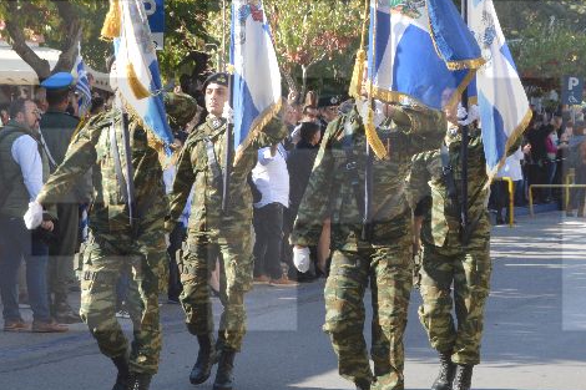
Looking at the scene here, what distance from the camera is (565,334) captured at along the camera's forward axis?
11429mm

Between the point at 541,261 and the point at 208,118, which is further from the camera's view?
the point at 541,261

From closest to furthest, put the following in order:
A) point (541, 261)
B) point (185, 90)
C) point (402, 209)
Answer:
point (402, 209) → point (541, 261) → point (185, 90)

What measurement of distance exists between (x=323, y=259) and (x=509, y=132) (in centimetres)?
708

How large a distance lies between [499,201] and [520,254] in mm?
6358

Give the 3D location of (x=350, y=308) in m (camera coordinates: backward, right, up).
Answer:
(-7.78, 0.31, -0.61)

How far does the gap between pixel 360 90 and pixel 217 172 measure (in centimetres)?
147

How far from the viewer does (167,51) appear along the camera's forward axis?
789 inches

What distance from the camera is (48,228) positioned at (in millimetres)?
11016

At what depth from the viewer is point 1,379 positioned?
9.48 m

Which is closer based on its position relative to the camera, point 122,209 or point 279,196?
point 122,209

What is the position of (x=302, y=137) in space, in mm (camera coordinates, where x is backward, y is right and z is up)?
(-16024, 104, 636)

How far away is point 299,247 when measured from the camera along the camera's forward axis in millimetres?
7870

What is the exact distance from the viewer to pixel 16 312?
11.7 meters

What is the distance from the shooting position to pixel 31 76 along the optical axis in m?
23.9

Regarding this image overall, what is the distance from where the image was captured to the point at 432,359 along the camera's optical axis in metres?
10.3

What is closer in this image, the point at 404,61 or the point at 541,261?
the point at 404,61

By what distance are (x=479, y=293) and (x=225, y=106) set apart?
2027 millimetres

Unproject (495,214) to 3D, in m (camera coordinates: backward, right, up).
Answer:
(-24.98, 3.51, -0.35)

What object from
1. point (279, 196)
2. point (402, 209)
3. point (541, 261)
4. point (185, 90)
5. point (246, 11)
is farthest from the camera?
point (185, 90)

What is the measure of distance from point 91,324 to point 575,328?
5041 millimetres

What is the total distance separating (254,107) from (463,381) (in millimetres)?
2129

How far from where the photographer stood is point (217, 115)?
934 cm
